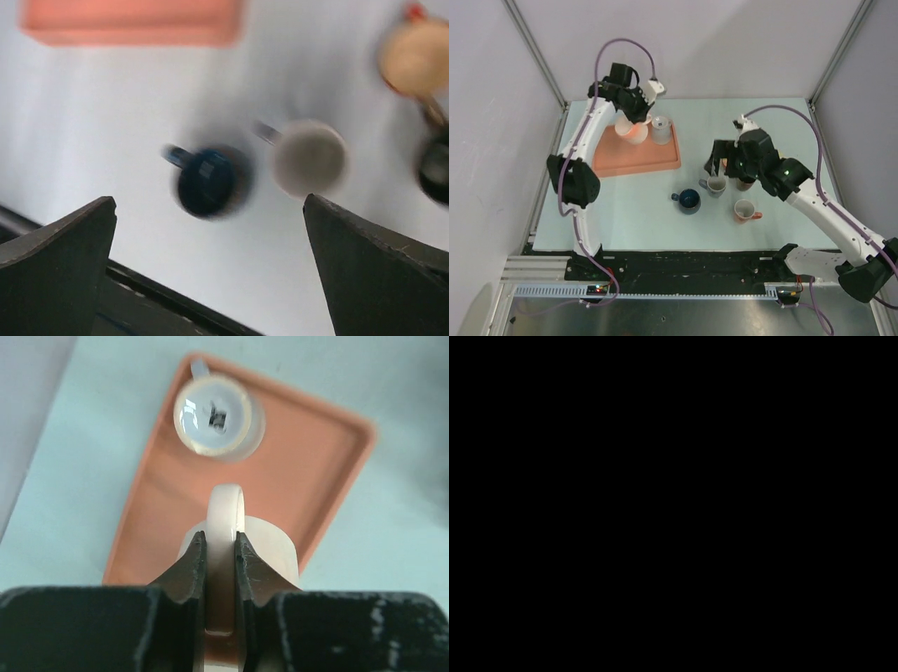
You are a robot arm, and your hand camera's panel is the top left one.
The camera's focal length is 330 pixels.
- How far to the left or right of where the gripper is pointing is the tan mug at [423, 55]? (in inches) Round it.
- It comes to 7 in to the right.
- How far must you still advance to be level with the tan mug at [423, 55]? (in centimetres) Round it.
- It's 16 cm.
